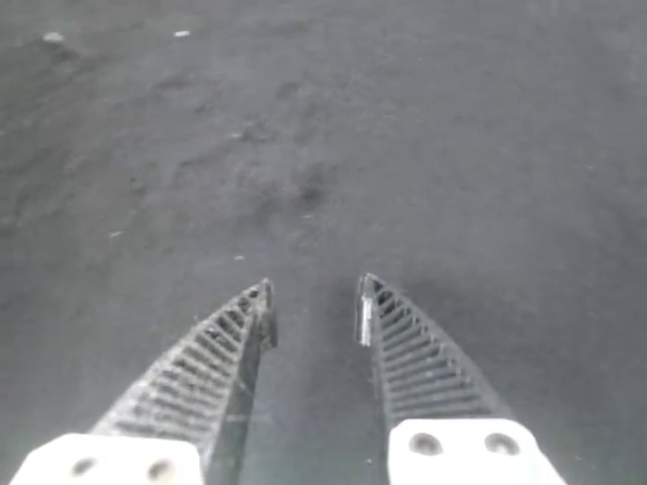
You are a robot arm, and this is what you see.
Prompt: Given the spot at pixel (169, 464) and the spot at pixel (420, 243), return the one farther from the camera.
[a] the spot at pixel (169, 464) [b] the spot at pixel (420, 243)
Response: [b]

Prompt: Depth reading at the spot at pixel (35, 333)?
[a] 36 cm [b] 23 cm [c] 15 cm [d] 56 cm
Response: [c]

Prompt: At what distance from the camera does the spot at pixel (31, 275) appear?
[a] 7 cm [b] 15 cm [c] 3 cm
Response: [b]

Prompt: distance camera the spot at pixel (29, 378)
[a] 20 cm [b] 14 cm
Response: [b]

